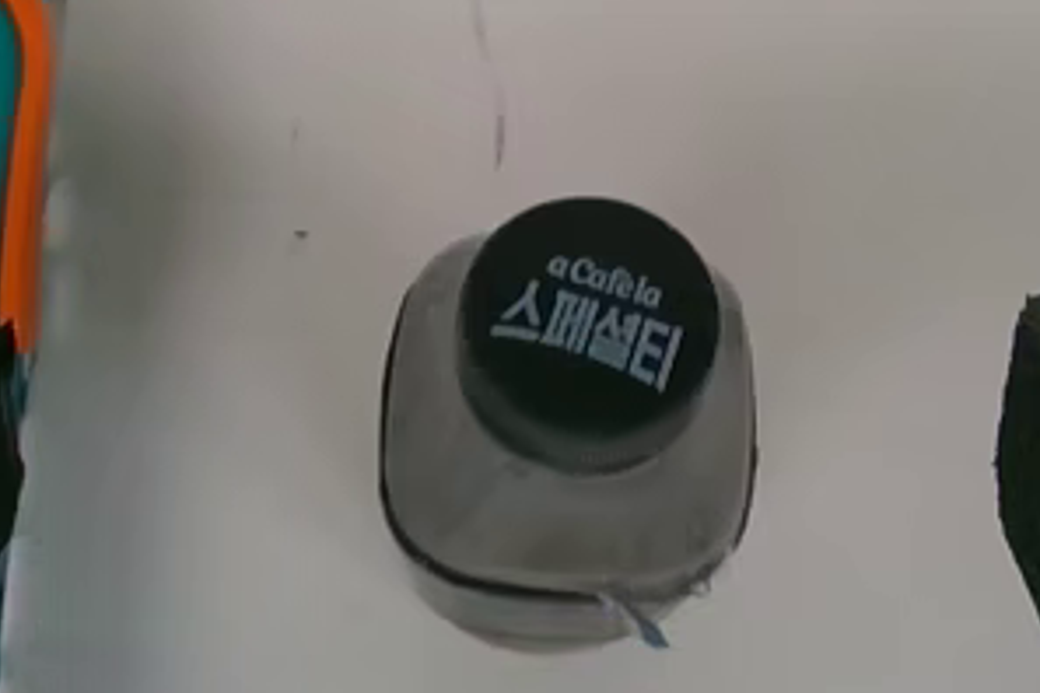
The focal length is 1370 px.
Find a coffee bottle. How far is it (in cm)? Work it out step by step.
Pixel: (562, 502)
Endpoints: (379, 425), (754, 425)
Apparent size = 754 − 379 = 375 px
Real size ≈ 6.3 cm
Distance from the camera = focal length × real size / apparent size = 1370 × 6.3 / 375 = 23.0 cm
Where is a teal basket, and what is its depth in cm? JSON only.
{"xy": [1, 106], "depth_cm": 32.0}
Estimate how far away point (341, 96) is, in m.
0.40
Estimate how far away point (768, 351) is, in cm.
37.3
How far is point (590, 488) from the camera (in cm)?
20.9
